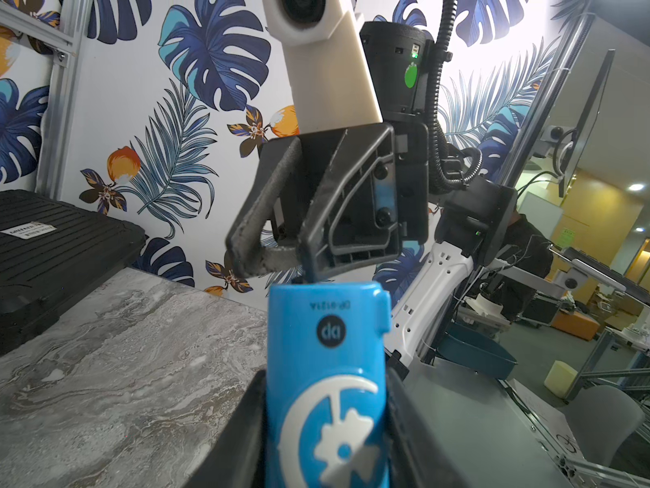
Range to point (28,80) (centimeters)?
Its depth is about 53.2 cm.

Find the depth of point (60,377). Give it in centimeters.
36.9 cm.

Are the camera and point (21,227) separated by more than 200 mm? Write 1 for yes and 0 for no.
1

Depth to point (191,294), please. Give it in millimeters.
Point (191,294) sits about 633 mm away.

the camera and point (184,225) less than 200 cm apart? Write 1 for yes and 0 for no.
1

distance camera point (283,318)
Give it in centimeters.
It's roughly 7.4 cm from the lens.

